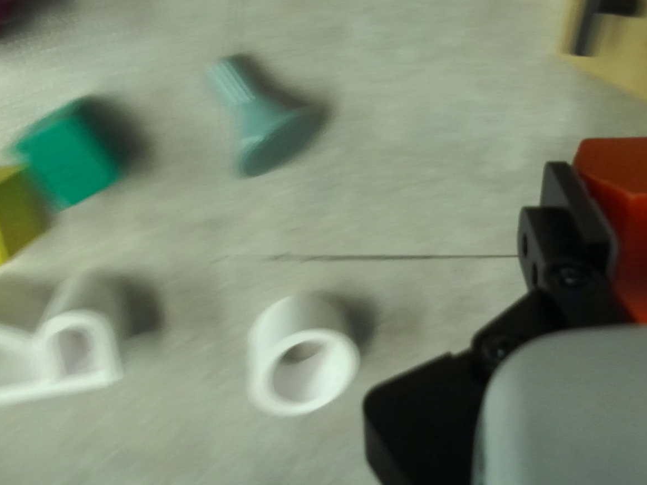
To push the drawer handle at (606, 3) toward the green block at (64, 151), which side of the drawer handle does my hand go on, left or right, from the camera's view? right
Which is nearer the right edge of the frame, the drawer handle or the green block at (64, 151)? the drawer handle
